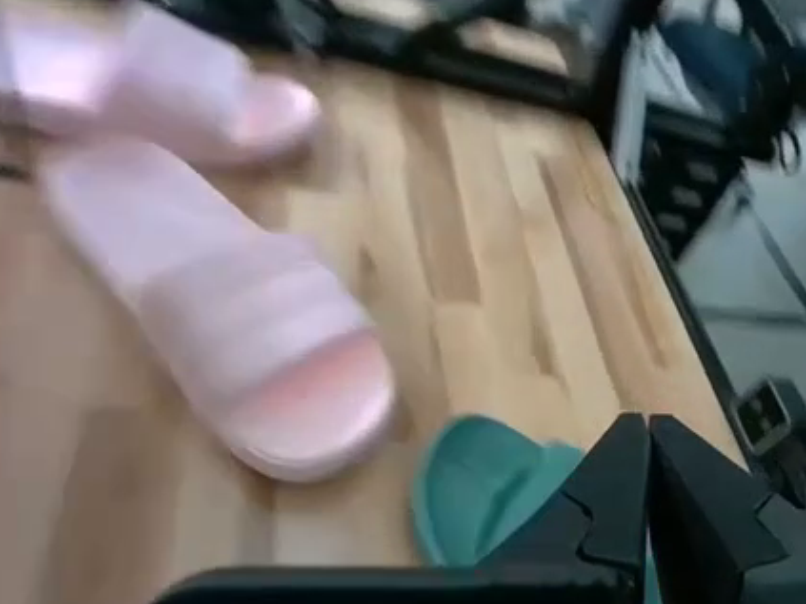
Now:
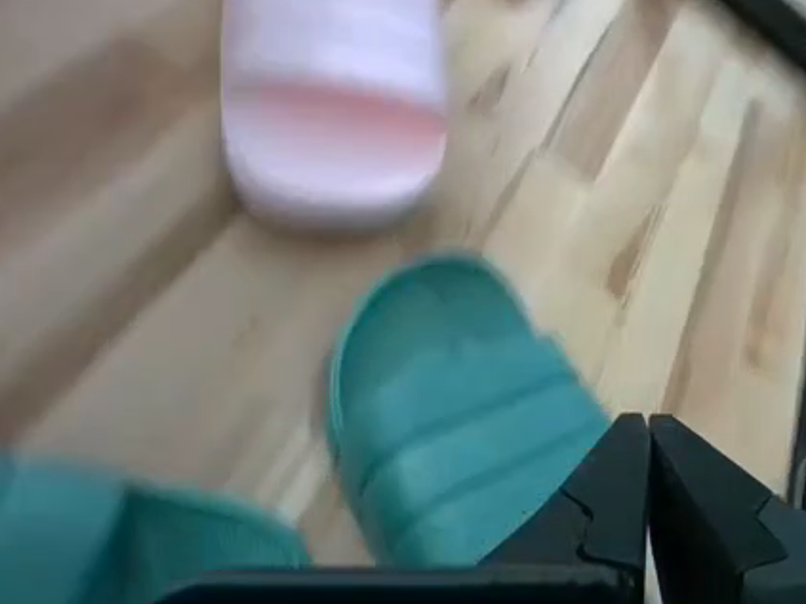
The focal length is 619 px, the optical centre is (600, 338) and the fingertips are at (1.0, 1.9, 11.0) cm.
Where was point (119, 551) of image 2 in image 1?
out of view
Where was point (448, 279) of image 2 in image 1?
[459, 443]
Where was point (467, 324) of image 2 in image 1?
[489, 468]
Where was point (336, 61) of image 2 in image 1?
[288, 341]
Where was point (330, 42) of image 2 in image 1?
[273, 328]
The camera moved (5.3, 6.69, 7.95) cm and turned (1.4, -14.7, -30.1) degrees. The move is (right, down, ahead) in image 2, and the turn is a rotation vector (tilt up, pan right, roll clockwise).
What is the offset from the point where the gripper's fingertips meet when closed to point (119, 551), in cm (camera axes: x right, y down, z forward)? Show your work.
Same point in image 1: out of view, so can't triangulate
Depth by eye ≈ 16.5 cm
Right of the camera ≈ -13.0 cm
Down from the camera ≈ 5.8 cm
Offset = (right, down, depth) − fingertips = (-13.0, 5.8, 16.5) − (1.0, 1.9, 11.0) = (-14.0, 3.9, 5.5) cm
Is that point where the fingertips would close? no
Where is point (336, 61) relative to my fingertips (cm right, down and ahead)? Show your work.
Same point in image 1: (288, 341)
Lens distortion: small
Without the rotation = (288, 341) rotated by (-1.4, 14.7, 30.1) degrees = (494, 250)
Parallax in y = 250 − 61 = 189 px
Pixels from centre = 250 − 338 = -88 px
Depth = (focal length × move down − pixels from centre × move ahead) ÷ parallax = (619 × 6.69 − (-88) × 7.95) ÷ 189 = (4141.11 − (-699.6)) ÷ 189 = 4840.71 ÷ 189 = 25.6 cm
Right of the camera ≈ -11.0 cm
Down from the camera ≈ -11.6 cm
Offset = (right, down, depth) − fingertips = (-11.0, -11.6, 25.6) − (1.0, 1.9, 11.0) = (-12.0, -13.5, 14.6) cm
Is that point where the fingertips would close? no
